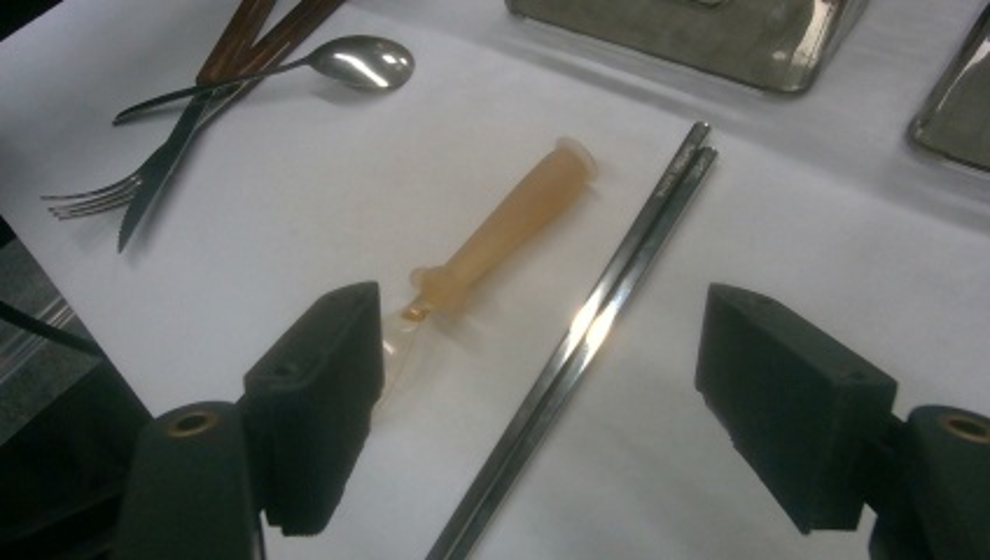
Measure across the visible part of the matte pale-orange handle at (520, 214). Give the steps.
True size ≈ 8.8 cm
Opposite edges: (418, 307), (588, 154)
Apparent size = sqrt((588 - 418)^2 + (307 - 154)^2) = 229 px
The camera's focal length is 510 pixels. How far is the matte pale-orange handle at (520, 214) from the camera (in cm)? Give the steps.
Distance from the camera = focal length * true size / apparent size = 510 * 8.8 / 229 = 19.6 cm
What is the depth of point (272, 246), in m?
0.22
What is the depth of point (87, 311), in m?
0.23
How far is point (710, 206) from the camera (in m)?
0.18
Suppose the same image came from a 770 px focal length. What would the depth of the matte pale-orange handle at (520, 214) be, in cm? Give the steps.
Distance from the camera = focal length * true size / apparent size = 770 * 8.8 / 229 = 29.6 cm
